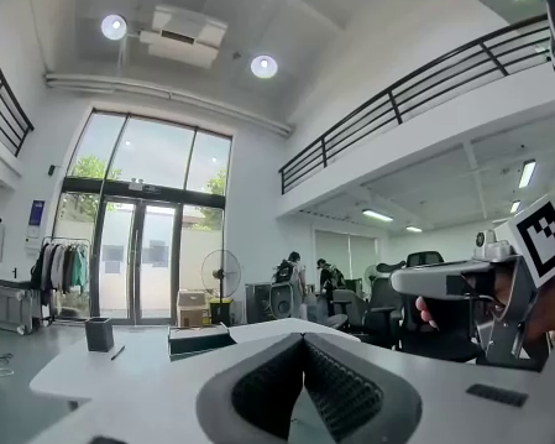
Along the viewing direction, how far away is the spot at pixel (221, 207)?
[a] 2.18 m [b] 4.40 m
b
Along the viewing direction, how far away is the spot at pixel (287, 146)?
[a] 5.19 m [b] 9.60 m [c] 17.78 m
a
Along the viewing direction, how far away is the box at (198, 339)?
[a] 0.67 m [b] 0.44 m
a
Along the viewing direction, how far away is the spot at pixel (318, 76)?
[a] 3.86 m [b] 6.67 m [c] 19.86 m [d] 11.51 m
a
Along the viewing direction, how far away is the spot at pixel (302, 79)?
[a] 7.35 m [b] 12.70 m [c] 21.96 m [d] 4.25 m
d
Along the viewing direction, how far away is the spot at pixel (344, 162)?
[a] 5.51 m [b] 9.99 m [c] 3.04 m
c
Need to know how much deeper the spot at pixel (305, 132) is than the spot at pixel (313, 179).
[a] 1.52 m [b] 0.76 m [c] 2.15 m [d] 1.07 m
b
So how far is the box at (198, 339) from the spot at pixel (318, 76)?
[a] 10.79 m [b] 5.26 m
b
